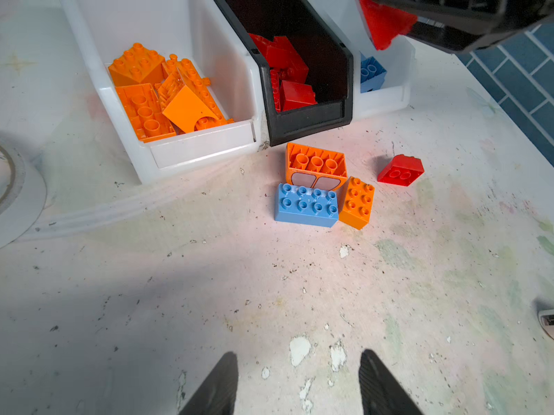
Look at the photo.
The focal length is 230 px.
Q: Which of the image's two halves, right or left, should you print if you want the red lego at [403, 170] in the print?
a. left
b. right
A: b.
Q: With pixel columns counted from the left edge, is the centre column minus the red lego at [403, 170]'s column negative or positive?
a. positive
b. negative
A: b.
